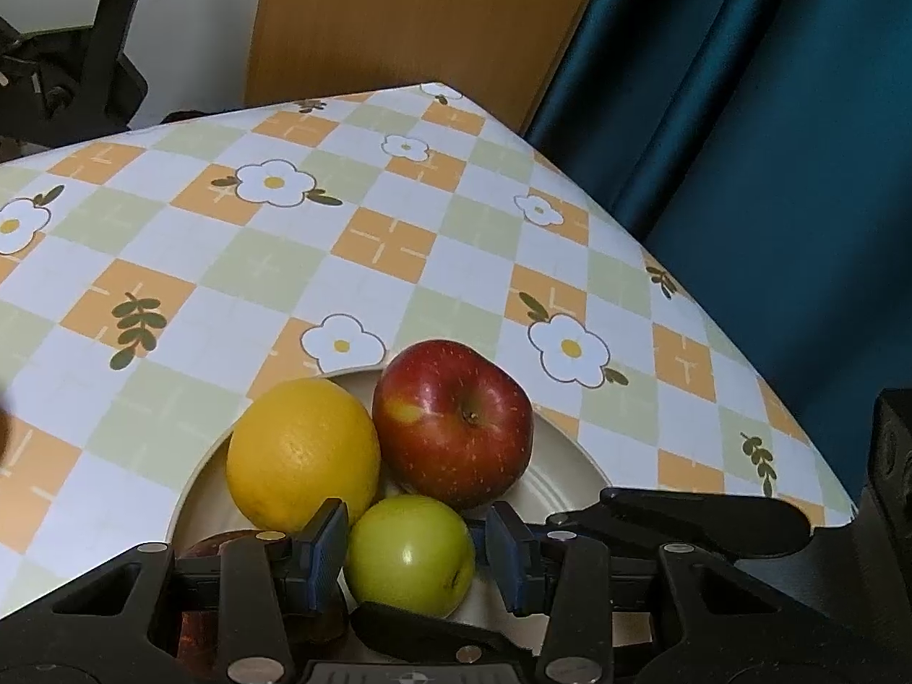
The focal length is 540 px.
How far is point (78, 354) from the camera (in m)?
0.222
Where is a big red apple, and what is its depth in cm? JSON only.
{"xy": [452, 421], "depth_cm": 18.9}
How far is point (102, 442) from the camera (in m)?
0.203
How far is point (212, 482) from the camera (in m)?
0.186
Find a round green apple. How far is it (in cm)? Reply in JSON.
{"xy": [409, 555], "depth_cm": 16.4}
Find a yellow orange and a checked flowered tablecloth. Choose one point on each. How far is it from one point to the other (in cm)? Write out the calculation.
Yellow orange: pixel (303, 452), depth ≈ 17.0 cm
Checked flowered tablecloth: pixel (194, 272), depth ≈ 26.9 cm
Offset across the image ≈ 11.6 cm
Depth offset = 26.9 - 17.0 = 9.9 cm
Distance = sqrt(offset across the image^2 + depth offset^2) = sqrt(11.6^2 + 9.9^2) = 15.3 cm
